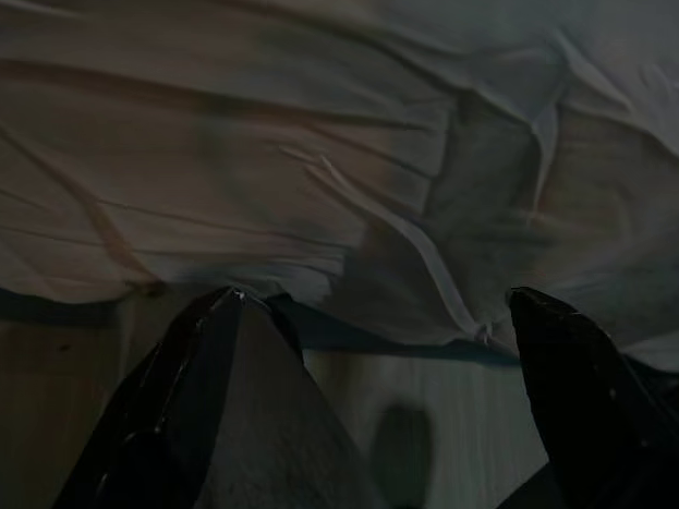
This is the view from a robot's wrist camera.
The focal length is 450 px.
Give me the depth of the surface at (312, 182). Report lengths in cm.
approximately 19.5 centimeters
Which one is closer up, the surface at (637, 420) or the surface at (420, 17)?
the surface at (637, 420)
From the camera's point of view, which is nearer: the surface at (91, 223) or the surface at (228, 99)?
the surface at (228, 99)
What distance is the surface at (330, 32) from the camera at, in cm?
approximately 12.8 centimeters
